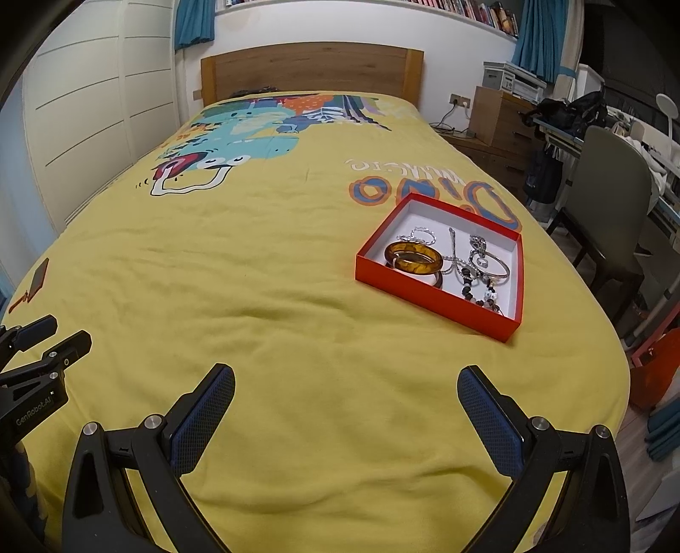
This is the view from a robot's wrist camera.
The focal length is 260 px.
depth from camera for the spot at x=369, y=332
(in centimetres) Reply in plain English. The spot at x=369, y=332 lies at roughly 26.9 centimeters from the camera.
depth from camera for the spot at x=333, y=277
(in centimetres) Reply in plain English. The spot at x=333, y=277 lies at roughly 31.4 centimeters from the camera.
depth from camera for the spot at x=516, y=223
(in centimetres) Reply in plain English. The spot at x=516, y=223 lies at roughly 43.8 centimeters from the camera.
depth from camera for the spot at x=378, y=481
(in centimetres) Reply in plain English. The spot at x=378, y=481 lies at roughly 15.5 centimeters from the camera.
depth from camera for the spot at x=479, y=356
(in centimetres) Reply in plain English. The spot at x=479, y=356 lies at roughly 24.1 centimeters from the camera.
